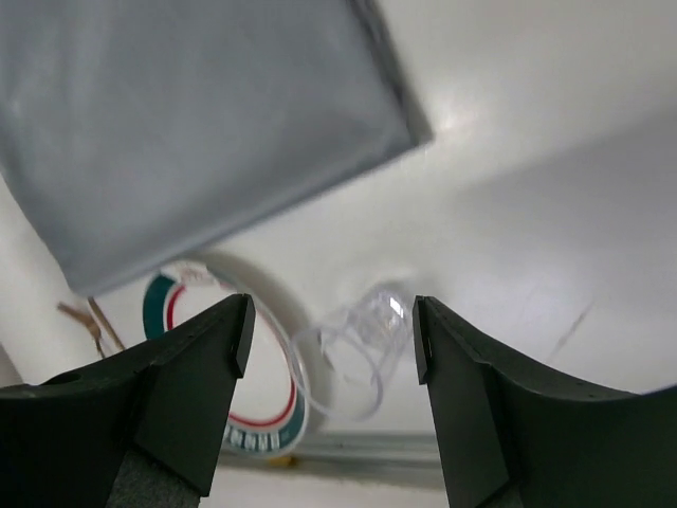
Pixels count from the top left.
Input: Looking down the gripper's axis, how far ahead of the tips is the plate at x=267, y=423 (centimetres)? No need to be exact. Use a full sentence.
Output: Along the gripper's pointing direction, the plate lies ahead of the fingertips by 5 centimetres.
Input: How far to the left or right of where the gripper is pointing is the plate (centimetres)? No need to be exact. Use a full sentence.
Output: I need to move sideways to line up with the plate, and the move is 7 centimetres to the left.
